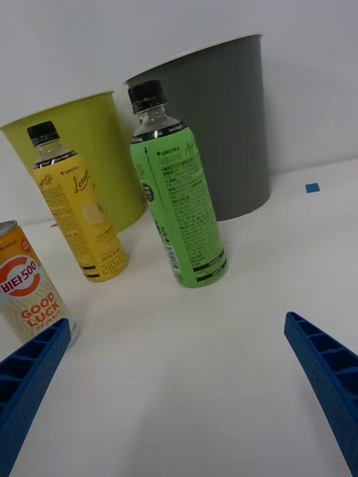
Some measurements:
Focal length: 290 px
[request] Measure longest side of the green-labelled bottle located at (179, 197).
[reply] around 19.3 cm
[request] Need the farther of the gray bin located at (217, 127) and the green-labelled bottle located at (179, 197) from the camera.
[reply] the gray bin
[request] Could you tell me how far apart the yellow-labelled bottle located at (78, 212) and the green-labelled bottle located at (179, 197) really are?
[reply] around 14.5 cm
[request] Hey, how wide's the green-labelled bottle located at (179, 197)?
[reply] around 6.0 cm
